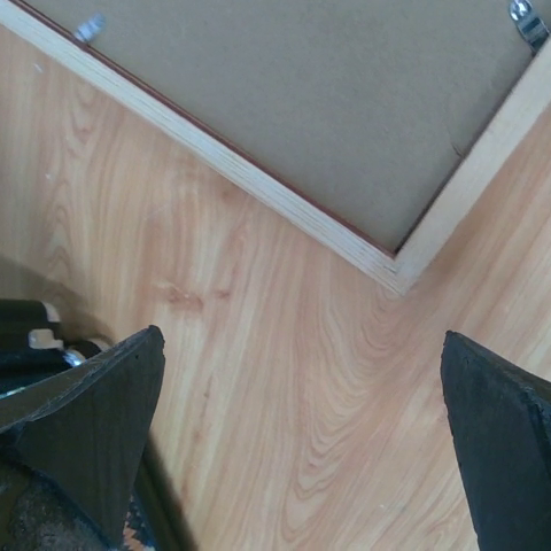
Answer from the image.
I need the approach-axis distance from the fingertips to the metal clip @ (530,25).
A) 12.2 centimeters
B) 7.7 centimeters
A
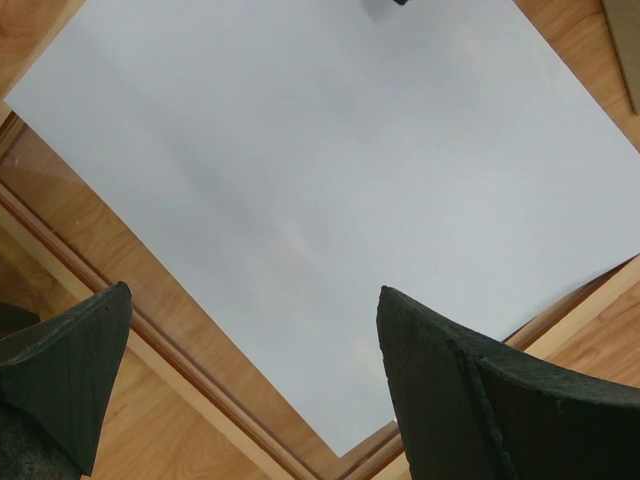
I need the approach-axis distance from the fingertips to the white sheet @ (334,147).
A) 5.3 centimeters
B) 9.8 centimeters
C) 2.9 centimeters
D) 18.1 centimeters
D
